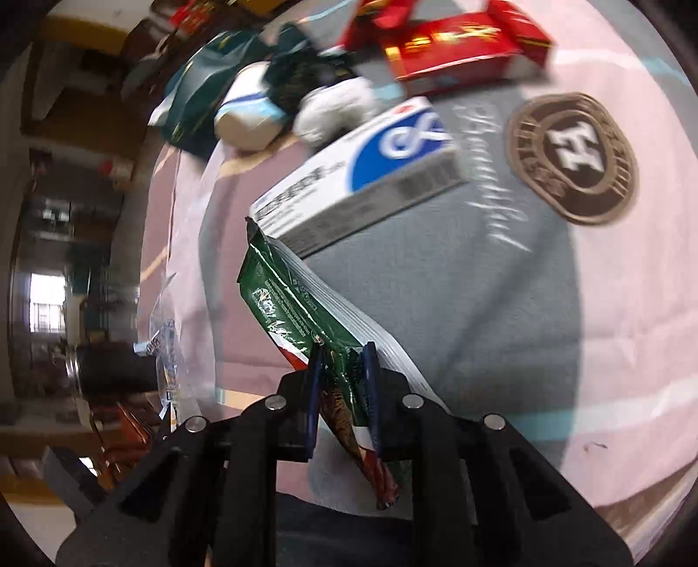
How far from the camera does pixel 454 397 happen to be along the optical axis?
0.11 metres

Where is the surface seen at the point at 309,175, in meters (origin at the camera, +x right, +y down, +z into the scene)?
(-0.020, -0.060, 0.140)

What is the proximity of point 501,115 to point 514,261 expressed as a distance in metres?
0.08

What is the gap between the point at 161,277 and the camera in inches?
12.19

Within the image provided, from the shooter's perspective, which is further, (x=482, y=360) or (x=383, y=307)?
(x=383, y=307)

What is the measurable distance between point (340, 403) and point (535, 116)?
0.17 m

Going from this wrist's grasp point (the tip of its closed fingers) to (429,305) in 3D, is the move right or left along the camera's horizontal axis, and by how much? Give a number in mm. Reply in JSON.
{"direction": "right", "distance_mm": 38}

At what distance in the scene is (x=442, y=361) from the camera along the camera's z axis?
0.12 meters

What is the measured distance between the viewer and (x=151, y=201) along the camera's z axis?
38.6 cm

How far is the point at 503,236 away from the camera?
10.5 cm

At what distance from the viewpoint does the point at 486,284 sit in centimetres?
10.8

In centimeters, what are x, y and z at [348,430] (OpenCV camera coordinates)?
(0.1, 6.3, 10.3)

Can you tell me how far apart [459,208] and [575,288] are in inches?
2.65

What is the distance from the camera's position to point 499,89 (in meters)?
0.10

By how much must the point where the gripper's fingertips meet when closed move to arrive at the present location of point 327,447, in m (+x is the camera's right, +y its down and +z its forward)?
(-0.013, 0.065, 0.014)

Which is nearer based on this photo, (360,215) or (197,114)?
(360,215)

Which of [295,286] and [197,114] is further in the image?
[197,114]

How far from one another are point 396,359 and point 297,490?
0.14m

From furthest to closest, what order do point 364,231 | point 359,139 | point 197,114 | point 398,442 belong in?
point 197,114 > point 364,231 > point 359,139 > point 398,442

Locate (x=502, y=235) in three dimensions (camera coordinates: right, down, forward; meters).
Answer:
(0.071, -0.022, 0.105)

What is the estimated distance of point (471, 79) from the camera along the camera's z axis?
0.11 meters

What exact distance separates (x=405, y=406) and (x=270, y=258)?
90 millimetres

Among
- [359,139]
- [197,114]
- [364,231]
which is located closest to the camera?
[359,139]

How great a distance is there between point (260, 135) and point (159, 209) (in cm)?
28.4

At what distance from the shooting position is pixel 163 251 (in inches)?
12.38

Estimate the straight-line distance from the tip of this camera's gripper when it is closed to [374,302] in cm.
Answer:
3.1

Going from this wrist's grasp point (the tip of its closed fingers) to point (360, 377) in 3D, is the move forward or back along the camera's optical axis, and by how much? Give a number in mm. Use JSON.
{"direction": "back", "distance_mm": 24}
